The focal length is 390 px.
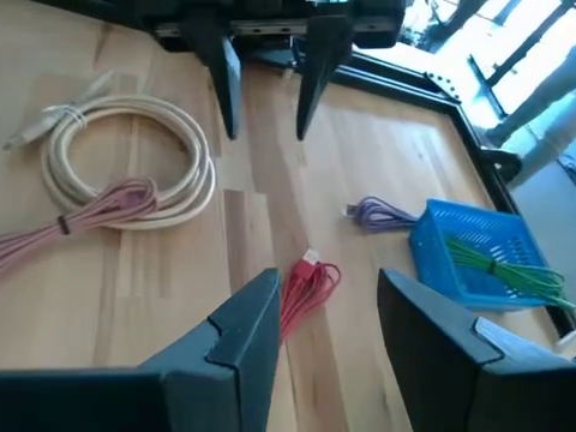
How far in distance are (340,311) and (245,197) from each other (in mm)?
143

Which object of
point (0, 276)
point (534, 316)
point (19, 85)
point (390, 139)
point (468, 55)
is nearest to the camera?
point (0, 276)

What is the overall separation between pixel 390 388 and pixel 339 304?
84 mm

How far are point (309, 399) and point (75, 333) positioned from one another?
0.579ft

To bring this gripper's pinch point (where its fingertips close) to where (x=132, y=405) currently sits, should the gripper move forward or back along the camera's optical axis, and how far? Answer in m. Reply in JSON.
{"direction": "back", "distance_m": 0.074}

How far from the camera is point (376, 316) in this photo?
0.371 m

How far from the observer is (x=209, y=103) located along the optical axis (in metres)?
0.443

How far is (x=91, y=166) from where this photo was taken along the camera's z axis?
1.121ft

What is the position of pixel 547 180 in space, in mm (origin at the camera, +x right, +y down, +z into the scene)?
(1775, -242, 2594)

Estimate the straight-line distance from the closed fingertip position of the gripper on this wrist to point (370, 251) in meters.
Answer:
0.315

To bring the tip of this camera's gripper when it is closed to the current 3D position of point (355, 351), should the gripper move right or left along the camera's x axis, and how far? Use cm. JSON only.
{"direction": "right", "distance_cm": 4.7}

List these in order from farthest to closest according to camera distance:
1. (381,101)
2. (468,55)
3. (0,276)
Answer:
(468,55), (381,101), (0,276)

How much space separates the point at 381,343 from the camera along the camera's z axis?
35.6 cm

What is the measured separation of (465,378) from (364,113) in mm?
532

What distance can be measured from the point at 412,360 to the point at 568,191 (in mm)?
3206

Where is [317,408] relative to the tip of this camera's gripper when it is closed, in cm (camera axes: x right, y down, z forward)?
(0.9, 13.1, 19.2)

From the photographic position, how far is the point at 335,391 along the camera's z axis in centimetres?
31.4

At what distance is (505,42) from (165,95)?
398.8 cm

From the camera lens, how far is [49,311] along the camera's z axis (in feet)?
0.878

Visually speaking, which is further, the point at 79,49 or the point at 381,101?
the point at 381,101

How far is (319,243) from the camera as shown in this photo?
394 millimetres

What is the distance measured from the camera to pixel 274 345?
3.59 inches

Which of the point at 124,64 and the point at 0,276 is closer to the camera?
the point at 0,276

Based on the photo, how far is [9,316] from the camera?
0.257 meters

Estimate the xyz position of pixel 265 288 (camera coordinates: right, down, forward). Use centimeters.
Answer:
(-0.5, 1.7, 8.9)

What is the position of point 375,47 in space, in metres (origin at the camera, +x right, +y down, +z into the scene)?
(0.067, -0.129, 0.294)

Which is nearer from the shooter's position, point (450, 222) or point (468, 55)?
point (450, 222)
